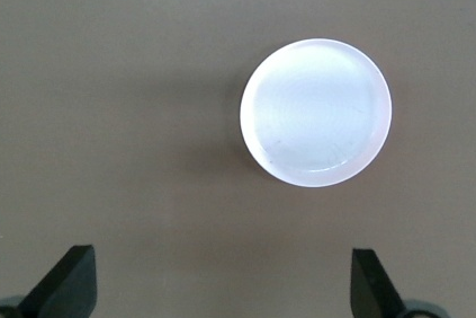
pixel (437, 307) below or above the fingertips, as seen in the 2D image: Below
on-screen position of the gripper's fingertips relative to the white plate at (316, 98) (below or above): Below
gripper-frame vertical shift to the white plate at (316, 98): Up by 1.8 centimeters
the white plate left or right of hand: Right
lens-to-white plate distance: 53.4 centimeters
